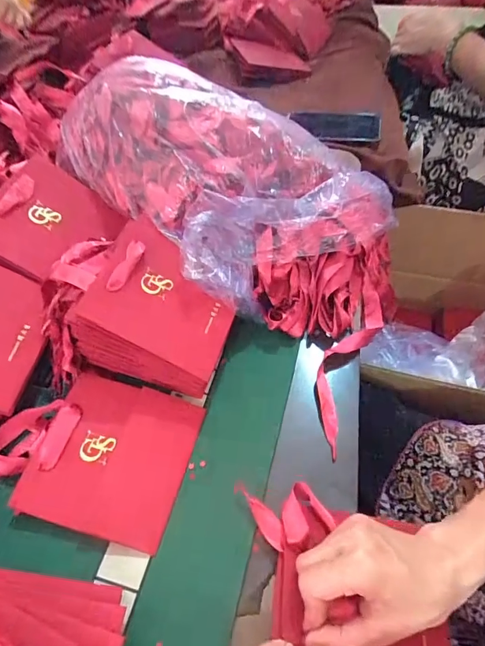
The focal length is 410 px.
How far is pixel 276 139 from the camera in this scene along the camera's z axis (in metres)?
0.463

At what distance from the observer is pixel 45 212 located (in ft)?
1.563

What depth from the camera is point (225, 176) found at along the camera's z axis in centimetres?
43.9

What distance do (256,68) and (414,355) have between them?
24.76 inches

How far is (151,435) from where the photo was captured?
0.411 meters

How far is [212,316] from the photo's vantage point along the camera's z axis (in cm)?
43.4

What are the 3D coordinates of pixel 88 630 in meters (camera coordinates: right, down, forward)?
(-0.115, 0.231, 0.307)

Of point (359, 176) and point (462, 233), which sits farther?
point (462, 233)

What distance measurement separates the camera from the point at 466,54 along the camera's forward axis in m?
0.734

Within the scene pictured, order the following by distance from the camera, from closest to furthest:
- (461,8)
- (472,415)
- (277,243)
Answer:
(277,243)
(472,415)
(461,8)

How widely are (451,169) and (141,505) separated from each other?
817 millimetres

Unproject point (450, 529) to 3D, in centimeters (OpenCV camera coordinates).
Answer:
(16.6, 16.5, 32.6)

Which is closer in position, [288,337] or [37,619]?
[37,619]

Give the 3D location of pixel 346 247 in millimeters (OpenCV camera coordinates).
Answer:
(115, -83, 454)

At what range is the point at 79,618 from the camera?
31.4 cm

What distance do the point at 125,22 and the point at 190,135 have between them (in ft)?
2.767

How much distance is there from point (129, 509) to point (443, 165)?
821 mm

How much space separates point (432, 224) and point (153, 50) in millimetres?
593

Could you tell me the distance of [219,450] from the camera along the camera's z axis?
406mm

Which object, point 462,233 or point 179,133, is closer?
point 179,133

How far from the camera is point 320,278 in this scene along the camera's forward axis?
0.473m

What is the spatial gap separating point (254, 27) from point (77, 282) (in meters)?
0.952

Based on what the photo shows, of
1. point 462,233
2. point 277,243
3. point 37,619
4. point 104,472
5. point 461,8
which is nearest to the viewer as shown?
point 37,619
